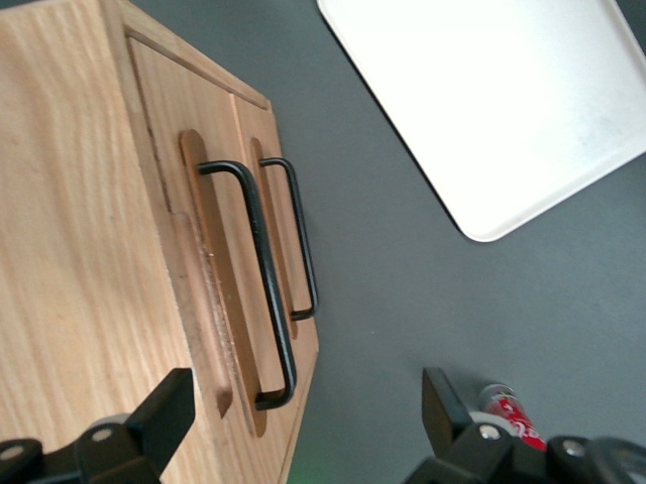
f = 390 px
Is the surface at column 604, row 348 located more distant from the camera compared to the surface at column 277, row 421? Return a boolean. true
depth from camera for the surface at column 300, row 180
I need it in millimeters. A rough figure will do. 516 millimetres
distance camera the surface at column 517, row 265
I need it in millimeters. A rough figure will do. 510 millimetres
I need the depth offset of the surface at column 554, row 77 relative to the surface at column 39, row 102, please. I need it in millimeters. A rough figure will do. 277 millimetres
How far is the surface at column 433, row 231 from me, looking through this camera (millimeters)? A rough figure will do. 512 millimetres
Could you work out the distance between the surface at column 433, row 231 and the surface at column 277, row 421 (millimeters)? A rough figure will do. 315 millimetres
Compute the norm of the vector from the surface at column 300, row 180 to the surface at column 517, row 265. I need it in millimeters. A rough figure will do. 307 millimetres
how far is the surface at column 39, row 102 from the surface at column 554, row 77 in real life
I need it in millimeters. A rough figure will do. 509 millimetres
